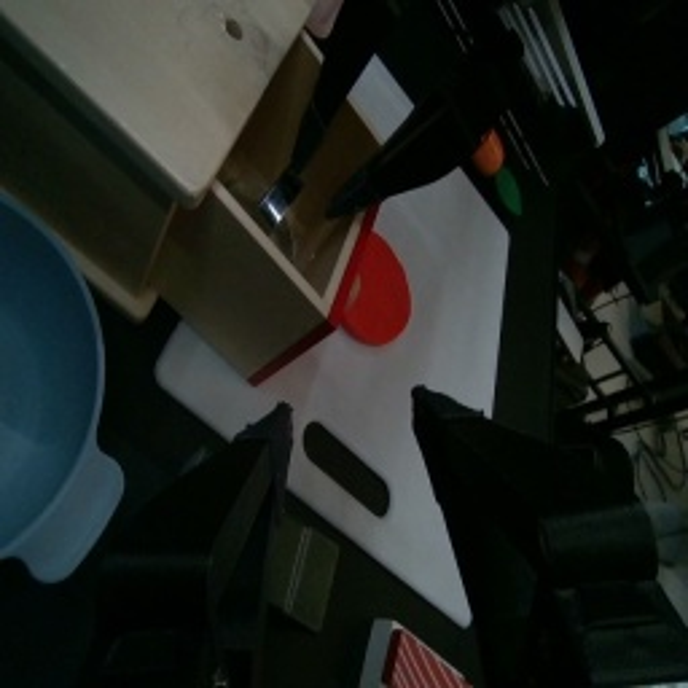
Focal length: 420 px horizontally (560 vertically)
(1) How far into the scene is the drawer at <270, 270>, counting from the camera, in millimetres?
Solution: Around 193mm.
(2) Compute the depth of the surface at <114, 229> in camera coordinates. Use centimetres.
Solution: Close to 19.7cm.
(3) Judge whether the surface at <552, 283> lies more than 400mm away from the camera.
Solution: Yes.
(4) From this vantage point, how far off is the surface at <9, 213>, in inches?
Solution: Estimated at 6.7in.
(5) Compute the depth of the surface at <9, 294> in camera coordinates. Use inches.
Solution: I'd estimate 7.5in.
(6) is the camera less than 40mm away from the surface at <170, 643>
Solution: No.
